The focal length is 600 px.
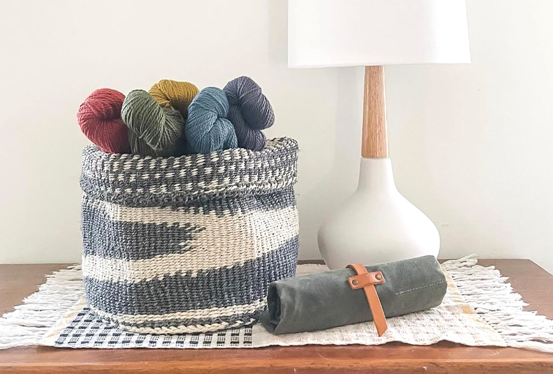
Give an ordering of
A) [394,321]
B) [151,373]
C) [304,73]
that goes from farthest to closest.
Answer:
[304,73] → [394,321] → [151,373]

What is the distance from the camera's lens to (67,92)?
111cm

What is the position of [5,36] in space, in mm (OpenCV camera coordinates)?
(-497, -276, 1099)

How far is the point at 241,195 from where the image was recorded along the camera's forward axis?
0.78 meters

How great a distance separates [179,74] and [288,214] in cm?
40

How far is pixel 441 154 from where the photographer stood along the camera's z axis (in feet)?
3.79

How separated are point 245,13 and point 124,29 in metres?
0.22

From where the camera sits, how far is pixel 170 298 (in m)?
0.77

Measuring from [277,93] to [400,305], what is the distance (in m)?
0.49

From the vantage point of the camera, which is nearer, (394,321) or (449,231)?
(394,321)

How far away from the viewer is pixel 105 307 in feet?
2.65

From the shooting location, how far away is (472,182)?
1161 mm

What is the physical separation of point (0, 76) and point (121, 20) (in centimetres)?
25

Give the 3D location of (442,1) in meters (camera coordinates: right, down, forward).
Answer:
(0.24, -0.26, 0.85)

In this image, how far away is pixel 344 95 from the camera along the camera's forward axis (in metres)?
1.13

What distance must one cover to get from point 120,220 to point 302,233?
18.3 inches

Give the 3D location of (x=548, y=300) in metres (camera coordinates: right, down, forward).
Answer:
(0.40, 0.17, 0.90)

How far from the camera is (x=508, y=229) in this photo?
118 centimetres

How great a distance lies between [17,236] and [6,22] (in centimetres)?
40

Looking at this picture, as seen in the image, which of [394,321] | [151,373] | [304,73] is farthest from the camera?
[304,73]

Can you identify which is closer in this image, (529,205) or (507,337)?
(507,337)

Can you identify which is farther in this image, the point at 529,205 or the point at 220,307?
the point at 529,205

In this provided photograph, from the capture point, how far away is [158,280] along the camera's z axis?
77 centimetres
